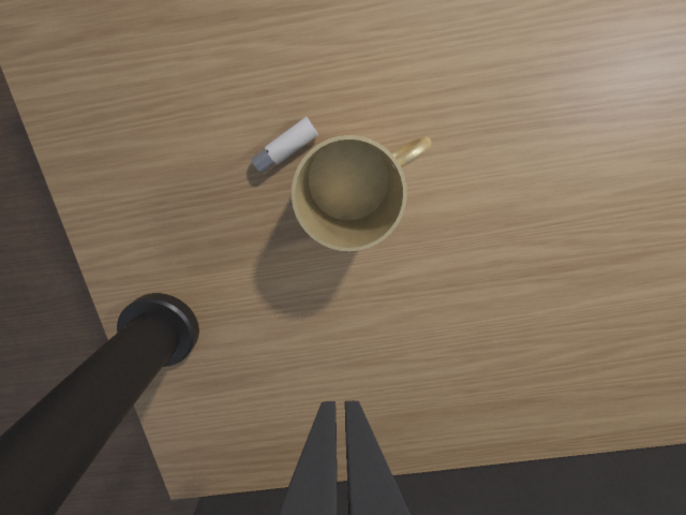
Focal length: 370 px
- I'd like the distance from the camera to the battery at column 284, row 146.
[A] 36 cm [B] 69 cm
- A
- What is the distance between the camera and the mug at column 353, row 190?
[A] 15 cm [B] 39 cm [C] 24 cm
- B
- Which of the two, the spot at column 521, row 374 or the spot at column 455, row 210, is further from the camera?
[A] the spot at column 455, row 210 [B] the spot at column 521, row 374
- B
